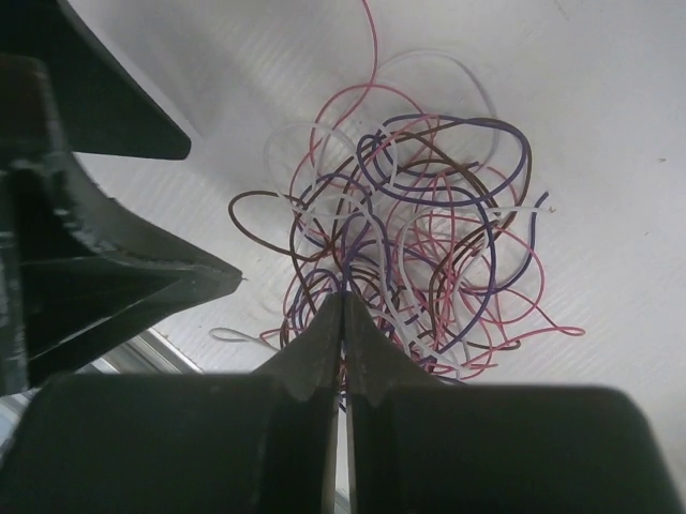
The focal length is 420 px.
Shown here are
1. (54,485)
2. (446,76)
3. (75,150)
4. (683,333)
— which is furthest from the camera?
(683,333)

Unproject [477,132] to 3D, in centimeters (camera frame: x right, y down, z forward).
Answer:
(6.7, -6.4, 20.6)

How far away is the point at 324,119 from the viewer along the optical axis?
21.0cm

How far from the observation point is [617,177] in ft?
0.68

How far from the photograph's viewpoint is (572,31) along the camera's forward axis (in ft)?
0.63

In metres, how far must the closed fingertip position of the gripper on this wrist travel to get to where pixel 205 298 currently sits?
0.06

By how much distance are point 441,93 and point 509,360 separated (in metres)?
0.15

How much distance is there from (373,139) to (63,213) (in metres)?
0.16

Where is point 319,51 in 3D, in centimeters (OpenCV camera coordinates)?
(-1.1, -10.2, 20.2)

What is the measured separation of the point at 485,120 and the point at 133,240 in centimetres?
17.0

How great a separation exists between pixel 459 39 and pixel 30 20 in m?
0.17

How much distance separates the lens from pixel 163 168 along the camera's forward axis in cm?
22.4

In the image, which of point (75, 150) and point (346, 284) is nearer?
point (75, 150)

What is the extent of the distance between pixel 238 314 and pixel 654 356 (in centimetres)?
23.5

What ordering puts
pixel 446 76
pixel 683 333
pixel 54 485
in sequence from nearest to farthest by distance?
1. pixel 54 485
2. pixel 446 76
3. pixel 683 333

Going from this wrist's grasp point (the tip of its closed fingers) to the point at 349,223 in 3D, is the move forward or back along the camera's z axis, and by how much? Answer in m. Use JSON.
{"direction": "forward", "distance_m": 0.074}

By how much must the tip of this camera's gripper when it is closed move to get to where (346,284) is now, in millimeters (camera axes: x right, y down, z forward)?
(3, -5, 82)

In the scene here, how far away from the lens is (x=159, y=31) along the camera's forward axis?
20.6 cm

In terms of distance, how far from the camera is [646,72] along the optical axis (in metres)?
0.19

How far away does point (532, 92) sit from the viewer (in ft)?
0.65

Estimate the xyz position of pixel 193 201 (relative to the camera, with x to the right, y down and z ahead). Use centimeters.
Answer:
(-8.2, -3.3, 22.8)

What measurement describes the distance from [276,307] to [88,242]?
15.1 centimetres

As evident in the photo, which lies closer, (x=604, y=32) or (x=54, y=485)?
(x=54, y=485)

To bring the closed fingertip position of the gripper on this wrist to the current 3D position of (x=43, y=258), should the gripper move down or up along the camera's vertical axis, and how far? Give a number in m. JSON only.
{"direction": "up", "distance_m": 0.018}

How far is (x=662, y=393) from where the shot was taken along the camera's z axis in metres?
0.23

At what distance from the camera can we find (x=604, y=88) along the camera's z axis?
0.20m
